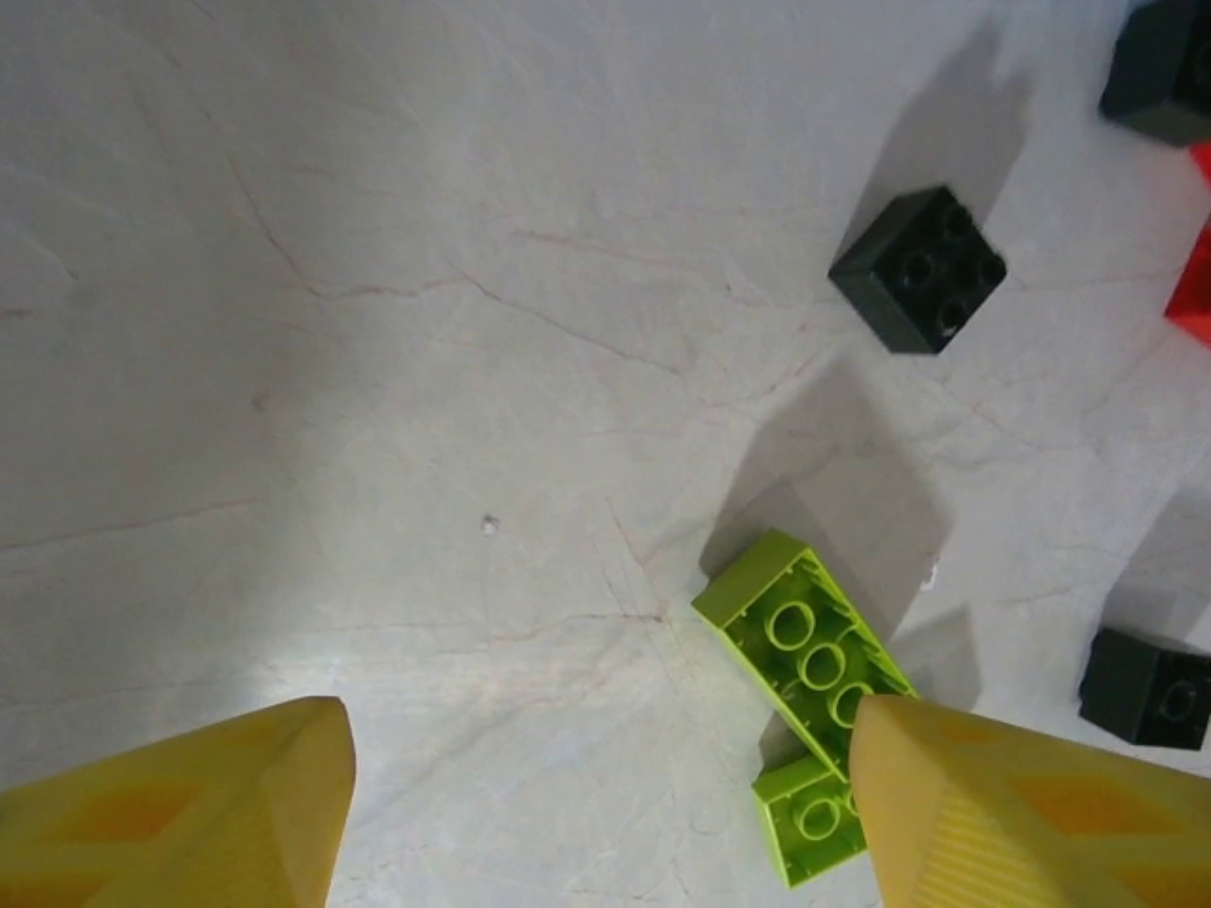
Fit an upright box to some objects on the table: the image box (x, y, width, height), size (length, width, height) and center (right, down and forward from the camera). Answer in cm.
1. black toy brick: [829, 185, 178, 169], [3.4, 3.3, 2.3], [8.1, -4.8, 19.8] cm

